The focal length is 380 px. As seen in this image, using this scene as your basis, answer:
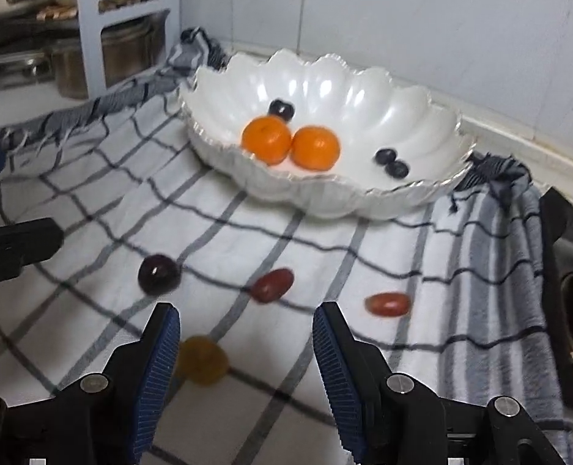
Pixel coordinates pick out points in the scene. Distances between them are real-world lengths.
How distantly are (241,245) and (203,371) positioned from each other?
11.4cm

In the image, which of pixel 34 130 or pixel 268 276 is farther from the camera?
pixel 34 130

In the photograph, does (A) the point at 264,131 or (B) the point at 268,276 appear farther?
(A) the point at 264,131

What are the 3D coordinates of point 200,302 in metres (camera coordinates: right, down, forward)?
(-0.054, 0.045, 0.236)

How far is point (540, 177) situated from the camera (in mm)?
415

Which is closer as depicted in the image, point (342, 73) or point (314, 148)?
point (314, 148)

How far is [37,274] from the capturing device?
0.23 metres

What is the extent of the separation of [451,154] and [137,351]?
13.19 inches

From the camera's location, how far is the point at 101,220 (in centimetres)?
27.6

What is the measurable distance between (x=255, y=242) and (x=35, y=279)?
167 mm

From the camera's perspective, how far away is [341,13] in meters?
0.42

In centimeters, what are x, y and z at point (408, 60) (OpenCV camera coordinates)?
(15.9, -21.3, 42.4)

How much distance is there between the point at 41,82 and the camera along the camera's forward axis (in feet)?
1.64

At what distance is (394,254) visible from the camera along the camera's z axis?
0.29 meters

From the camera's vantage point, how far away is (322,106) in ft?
1.43

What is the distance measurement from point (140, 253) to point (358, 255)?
0.530 feet

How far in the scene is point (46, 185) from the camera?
30.0cm

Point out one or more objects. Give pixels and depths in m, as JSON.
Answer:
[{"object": "amber fruit", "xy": [205, 360], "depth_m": 0.186}]
